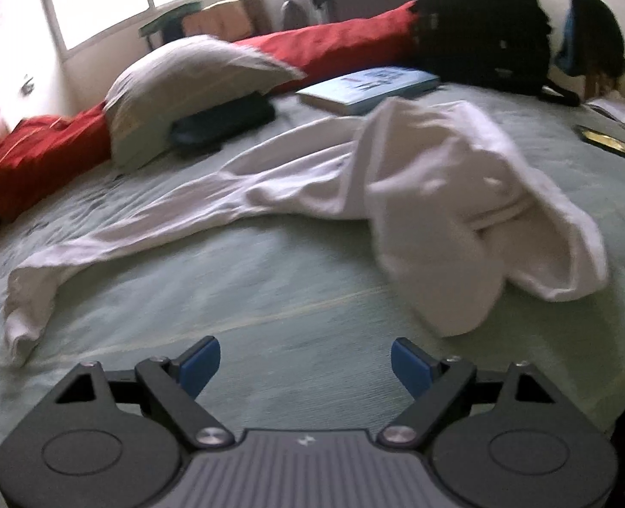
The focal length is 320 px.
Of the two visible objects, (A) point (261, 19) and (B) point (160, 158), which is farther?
(A) point (261, 19)

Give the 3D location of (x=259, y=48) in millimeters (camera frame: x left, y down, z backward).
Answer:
(154, -620, -809)

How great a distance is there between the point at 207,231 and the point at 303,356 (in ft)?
0.62

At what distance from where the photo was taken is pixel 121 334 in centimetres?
24.1

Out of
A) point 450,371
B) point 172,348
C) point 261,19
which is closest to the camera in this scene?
point 450,371

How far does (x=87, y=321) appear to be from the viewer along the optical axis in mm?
259

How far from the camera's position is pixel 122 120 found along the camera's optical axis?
1.847ft

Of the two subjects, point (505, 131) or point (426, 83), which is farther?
point (426, 83)

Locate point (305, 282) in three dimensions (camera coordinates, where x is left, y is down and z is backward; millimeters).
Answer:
(5, 22, -252)

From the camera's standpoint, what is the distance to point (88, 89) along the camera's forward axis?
1758 mm

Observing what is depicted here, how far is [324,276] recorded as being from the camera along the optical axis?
0.25 m

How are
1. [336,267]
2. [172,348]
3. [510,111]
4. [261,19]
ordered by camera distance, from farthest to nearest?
[261,19] → [510,111] → [336,267] → [172,348]

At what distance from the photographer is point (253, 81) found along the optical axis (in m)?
0.59

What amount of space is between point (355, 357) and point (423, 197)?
10.7 cm

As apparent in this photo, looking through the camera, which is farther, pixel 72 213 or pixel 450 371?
pixel 72 213

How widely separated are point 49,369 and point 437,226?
35.5cm

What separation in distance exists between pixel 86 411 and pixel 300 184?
11.76 inches

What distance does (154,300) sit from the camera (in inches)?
10.45

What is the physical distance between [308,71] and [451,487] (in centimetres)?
84.0

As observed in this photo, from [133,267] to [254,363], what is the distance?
7.81 inches

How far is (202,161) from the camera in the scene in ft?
1.63

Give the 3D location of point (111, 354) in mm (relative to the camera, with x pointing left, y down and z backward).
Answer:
(172, 85, -225)

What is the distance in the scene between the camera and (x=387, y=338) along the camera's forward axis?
202 millimetres
